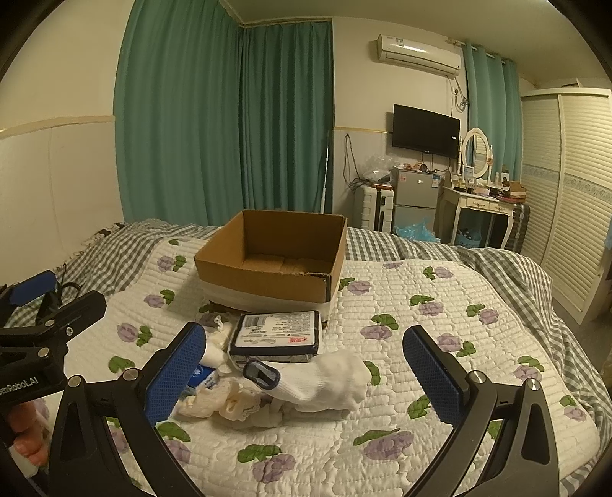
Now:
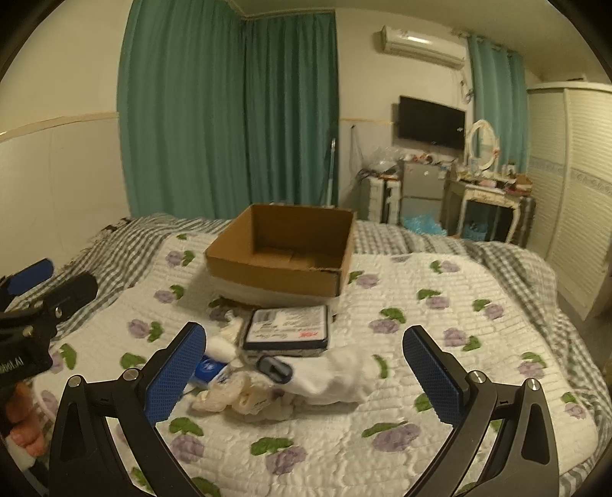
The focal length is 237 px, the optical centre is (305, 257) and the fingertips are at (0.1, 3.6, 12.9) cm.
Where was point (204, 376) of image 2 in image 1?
[192, 381]
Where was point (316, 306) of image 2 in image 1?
[306, 312]
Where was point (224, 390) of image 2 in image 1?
[211, 396]
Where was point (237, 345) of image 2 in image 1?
[225, 350]
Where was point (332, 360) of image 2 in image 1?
[321, 366]
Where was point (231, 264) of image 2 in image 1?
[222, 269]
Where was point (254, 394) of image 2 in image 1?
[241, 400]
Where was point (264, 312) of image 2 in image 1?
[253, 317]
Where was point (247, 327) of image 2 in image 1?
[235, 332]
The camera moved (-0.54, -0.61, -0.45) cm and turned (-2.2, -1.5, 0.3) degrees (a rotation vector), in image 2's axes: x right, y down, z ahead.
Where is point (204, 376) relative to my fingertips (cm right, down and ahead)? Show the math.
In image 1: (192, 381)
Lens distortion: too large to triangulate
Estimated depth ≈ 25.4 cm
Right of the camera ≈ -12.8 cm
Down from the camera ≈ 15.2 cm
From the fingertips = (right, down, depth) - fingertips = (-12.8, 15.2, 25.4) - (0.1, 3.6, 12.9) = (-12.9, 11.6, 12.5) cm
If I closed now, would that point be between the fingertips? no
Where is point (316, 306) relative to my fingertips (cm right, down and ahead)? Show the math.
In image 1: (306, 312)
Lens distortion: small
Corrected for the turn = (306, 312) rotated by (2.2, 1.5, -0.3) degrees = (312, 302)
Parallax in x = 312 - 316 = -4 px, too small to triangulate
Estimated depth ≈ 32.7 cm
Right of the camera ≈ 1.6 cm
Down from the camera ≈ 7.0 cm
From the fingertips = (right, down, depth) - fingertips = (1.6, 7.0, 32.7) - (0.1, 3.6, 12.9) = (1.5, 3.4, 19.8) cm
If I closed now, would that point be between the fingertips? no
